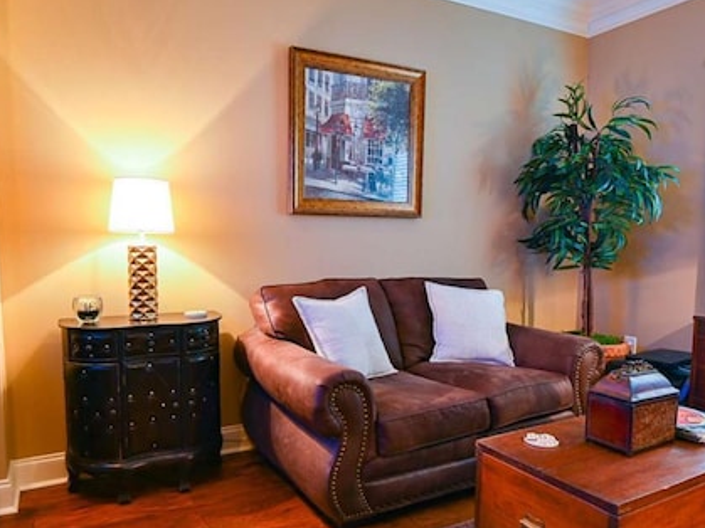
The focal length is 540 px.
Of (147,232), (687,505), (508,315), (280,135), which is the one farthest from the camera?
(508,315)

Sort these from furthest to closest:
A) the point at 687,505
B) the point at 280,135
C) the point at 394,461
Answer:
the point at 280,135
the point at 394,461
the point at 687,505

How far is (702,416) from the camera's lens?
1933mm

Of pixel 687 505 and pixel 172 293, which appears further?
pixel 172 293

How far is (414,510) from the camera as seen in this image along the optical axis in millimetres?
2273

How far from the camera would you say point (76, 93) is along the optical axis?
2.54 m

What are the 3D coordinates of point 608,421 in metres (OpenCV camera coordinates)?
(0.80, 0.49, 1.70)

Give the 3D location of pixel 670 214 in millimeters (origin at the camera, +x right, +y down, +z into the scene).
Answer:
(2103, -320, 3709)

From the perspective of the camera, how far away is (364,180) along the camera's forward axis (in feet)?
10.8

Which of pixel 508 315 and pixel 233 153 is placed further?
pixel 508 315

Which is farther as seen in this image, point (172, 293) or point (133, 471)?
point (172, 293)

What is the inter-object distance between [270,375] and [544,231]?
228cm

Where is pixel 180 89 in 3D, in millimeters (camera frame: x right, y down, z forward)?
(-878, -881, 2774)

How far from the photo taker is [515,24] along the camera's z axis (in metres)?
3.89

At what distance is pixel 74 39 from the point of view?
2.53 meters

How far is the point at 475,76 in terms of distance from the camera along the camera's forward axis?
3.74m

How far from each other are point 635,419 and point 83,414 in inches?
83.1

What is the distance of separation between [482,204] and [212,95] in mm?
1959

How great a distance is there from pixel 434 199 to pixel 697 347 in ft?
5.67

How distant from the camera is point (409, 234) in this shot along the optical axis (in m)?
3.54

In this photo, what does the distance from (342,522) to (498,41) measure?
3244 mm

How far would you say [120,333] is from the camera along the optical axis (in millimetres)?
2249

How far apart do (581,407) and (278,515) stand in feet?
5.40
